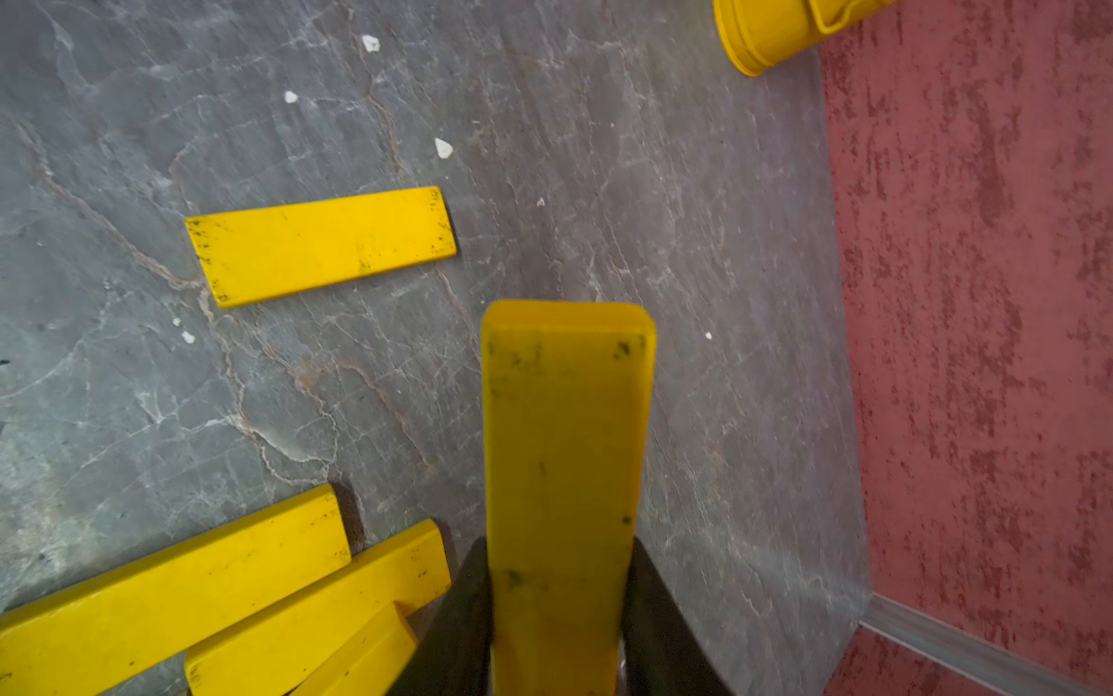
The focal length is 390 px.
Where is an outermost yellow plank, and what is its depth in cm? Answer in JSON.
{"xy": [87, 636], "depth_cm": 12.2}
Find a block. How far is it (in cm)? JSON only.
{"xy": [361, 670], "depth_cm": 15.9}
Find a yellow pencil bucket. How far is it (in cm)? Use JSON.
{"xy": [767, 30], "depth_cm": 31.0}
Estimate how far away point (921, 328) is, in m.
0.446
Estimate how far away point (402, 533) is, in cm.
18.5
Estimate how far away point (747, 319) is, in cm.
36.2
